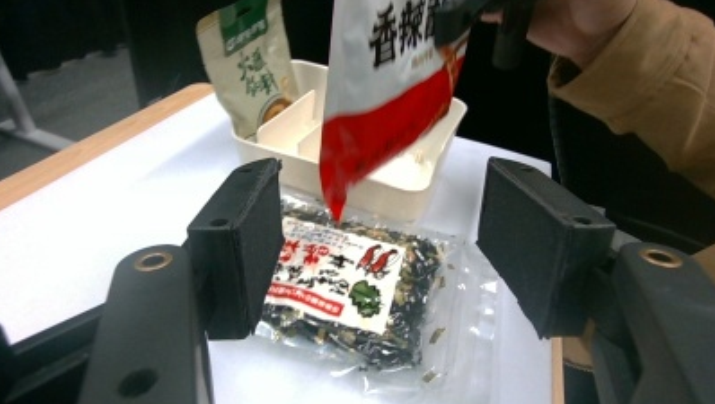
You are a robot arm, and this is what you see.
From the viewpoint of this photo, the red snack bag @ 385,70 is 203 mm away.
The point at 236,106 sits 402 mm from the camera.
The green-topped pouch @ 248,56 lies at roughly 406 mm from the camera.
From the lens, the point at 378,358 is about 270 mm away.
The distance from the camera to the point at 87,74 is 2085 mm.
